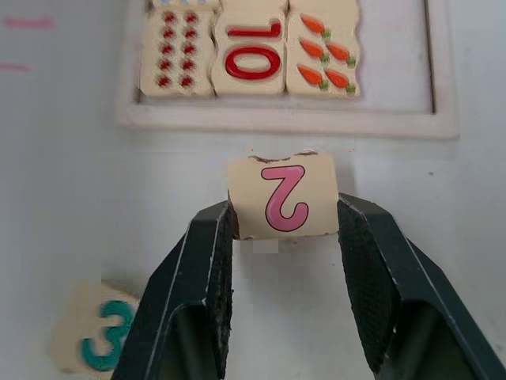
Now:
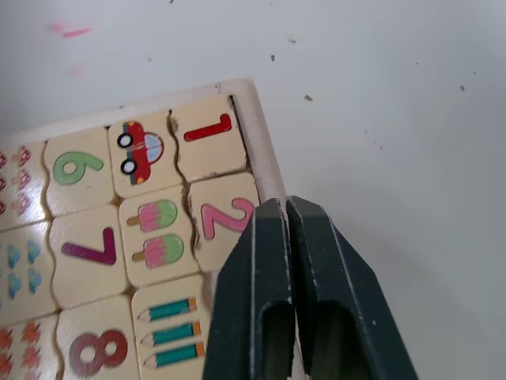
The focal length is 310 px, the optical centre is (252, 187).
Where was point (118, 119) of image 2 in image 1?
out of view
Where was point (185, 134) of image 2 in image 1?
out of view
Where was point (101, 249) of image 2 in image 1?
out of view
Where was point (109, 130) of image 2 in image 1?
out of view
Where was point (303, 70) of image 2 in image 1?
out of view
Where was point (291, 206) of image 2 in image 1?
on the gripper
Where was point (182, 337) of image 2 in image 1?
out of view
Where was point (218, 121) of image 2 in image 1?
out of view
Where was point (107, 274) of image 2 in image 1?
out of view
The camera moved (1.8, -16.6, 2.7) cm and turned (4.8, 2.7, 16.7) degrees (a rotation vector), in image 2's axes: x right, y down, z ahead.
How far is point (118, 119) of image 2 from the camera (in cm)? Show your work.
Match in image 1: out of view, so can't triangulate
Depth by eye ≈ 13.7 cm
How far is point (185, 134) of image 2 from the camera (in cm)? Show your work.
Match in image 1: out of view, so can't triangulate
Depth by eye ≈ 13.1 cm
